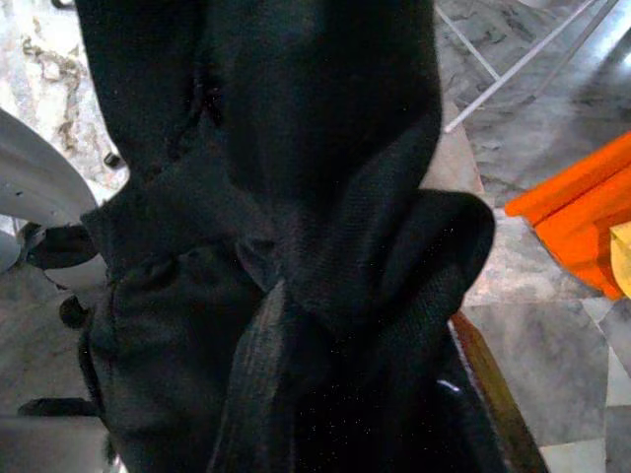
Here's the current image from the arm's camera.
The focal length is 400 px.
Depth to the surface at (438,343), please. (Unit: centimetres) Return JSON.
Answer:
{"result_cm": 6.0}
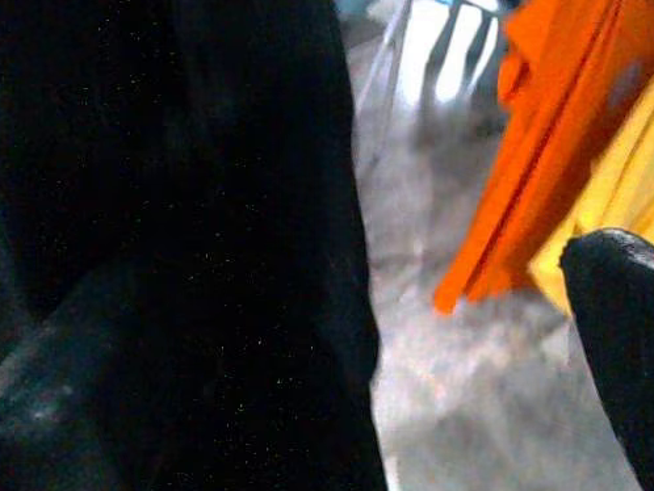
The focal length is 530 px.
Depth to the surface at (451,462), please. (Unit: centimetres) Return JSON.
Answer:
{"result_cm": 87.3}
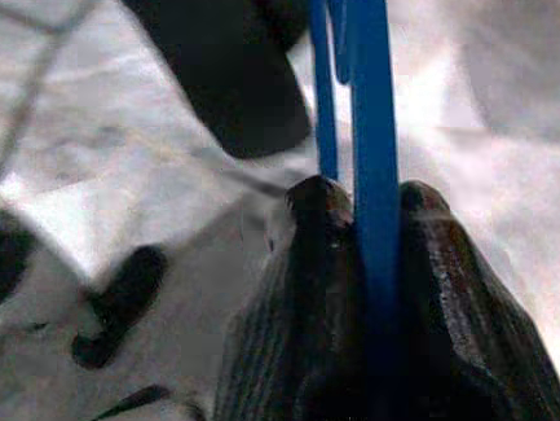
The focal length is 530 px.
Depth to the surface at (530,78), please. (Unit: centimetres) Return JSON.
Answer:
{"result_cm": 76.3}
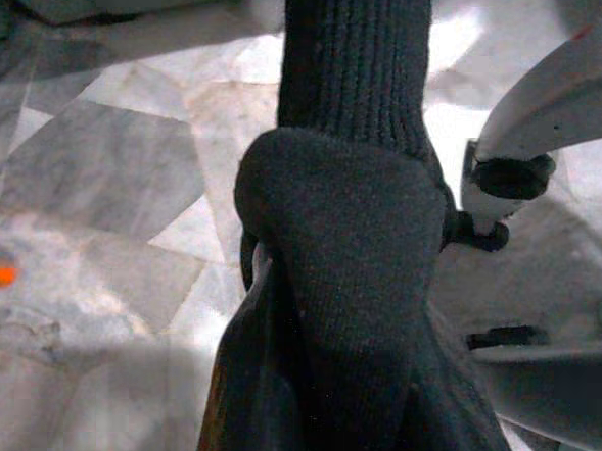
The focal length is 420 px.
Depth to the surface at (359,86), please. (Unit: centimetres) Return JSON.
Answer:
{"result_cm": 6.6}
